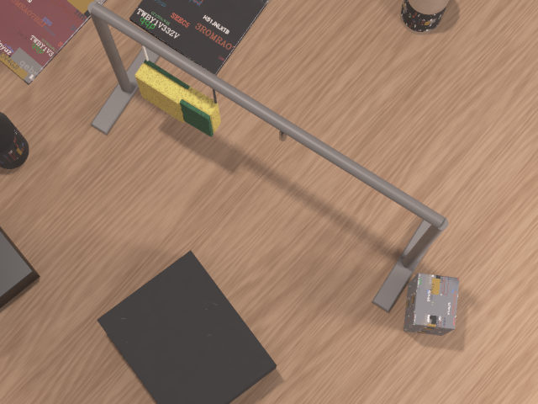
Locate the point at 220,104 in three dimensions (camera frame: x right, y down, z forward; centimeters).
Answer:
(-7.6, -15.3, 199.7)

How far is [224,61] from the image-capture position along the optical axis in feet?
6.551

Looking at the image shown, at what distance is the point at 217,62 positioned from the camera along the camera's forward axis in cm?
199.6

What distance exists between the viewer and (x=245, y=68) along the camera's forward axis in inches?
79.04

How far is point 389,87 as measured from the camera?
2003mm

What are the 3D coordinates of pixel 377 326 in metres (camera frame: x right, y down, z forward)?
(0.167, 0.191, 1.936)

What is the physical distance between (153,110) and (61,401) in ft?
1.546

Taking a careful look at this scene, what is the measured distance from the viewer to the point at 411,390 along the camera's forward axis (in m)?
1.919

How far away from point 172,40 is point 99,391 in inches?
22.01

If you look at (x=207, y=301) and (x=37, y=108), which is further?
(x=37, y=108)

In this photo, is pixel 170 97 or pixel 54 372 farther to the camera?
pixel 54 372

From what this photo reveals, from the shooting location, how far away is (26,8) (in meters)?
2.012

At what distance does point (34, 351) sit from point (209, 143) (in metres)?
0.419

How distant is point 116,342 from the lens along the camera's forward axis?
6.009 ft

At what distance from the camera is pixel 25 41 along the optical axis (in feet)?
6.569

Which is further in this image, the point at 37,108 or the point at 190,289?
the point at 37,108

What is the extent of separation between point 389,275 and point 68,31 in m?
0.636
